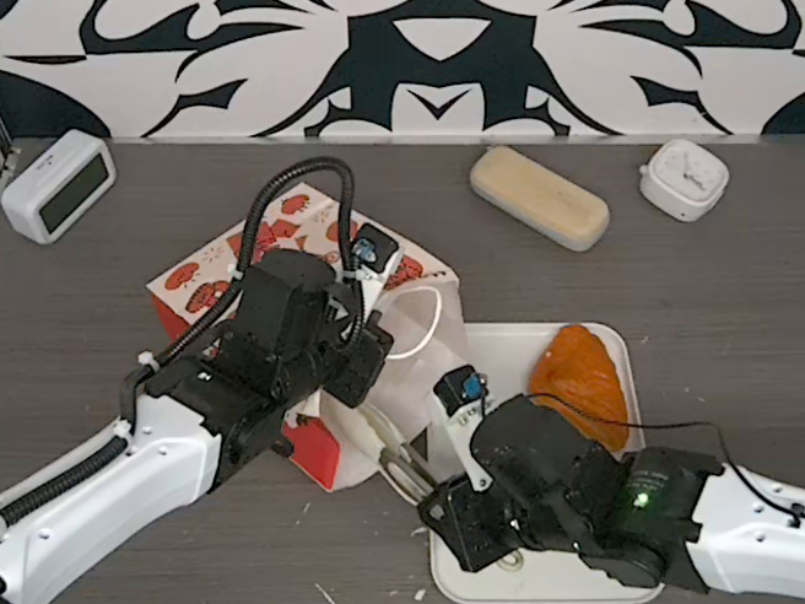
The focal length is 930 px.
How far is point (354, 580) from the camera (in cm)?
87.1
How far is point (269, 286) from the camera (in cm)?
64.1
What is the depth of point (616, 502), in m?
0.609
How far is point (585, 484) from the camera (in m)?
0.619
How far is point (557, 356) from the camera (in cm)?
99.7
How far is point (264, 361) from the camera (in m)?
0.652
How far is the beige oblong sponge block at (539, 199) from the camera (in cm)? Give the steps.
True size ~ 18.9 cm
Edge pixels: (473, 161), (605, 237)
Size in pixels = sqrt((605 - 473)**2 + (237 - 161)**2) = 152 px
Depth = focal length * true size / size in pixels = 930 * 18.9 / 152 = 115.6 cm
